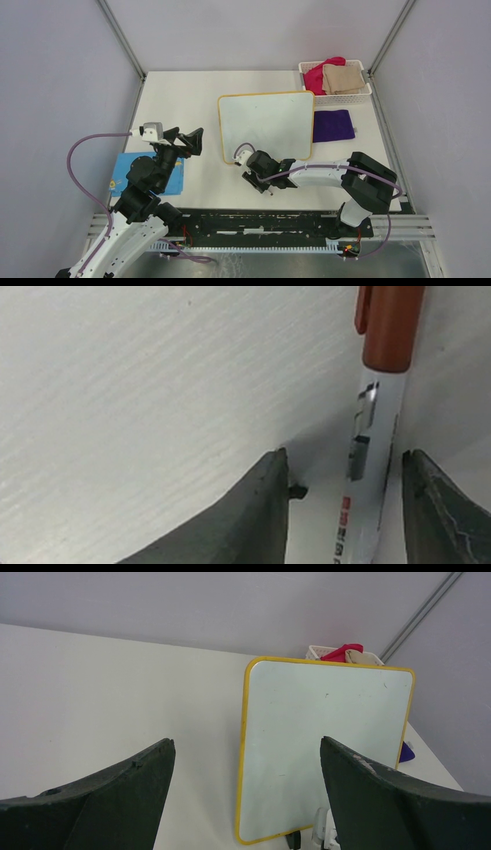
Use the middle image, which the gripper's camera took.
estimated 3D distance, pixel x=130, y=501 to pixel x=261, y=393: 46 millimeters
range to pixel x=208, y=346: 146 millimeters
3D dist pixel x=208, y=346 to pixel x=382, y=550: 68 millimeters
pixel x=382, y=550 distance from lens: 158 millimeters
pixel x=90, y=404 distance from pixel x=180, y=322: 31 millimeters
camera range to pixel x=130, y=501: 165 millimeters
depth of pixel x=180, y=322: 145 millimeters
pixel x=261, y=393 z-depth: 148 millimeters
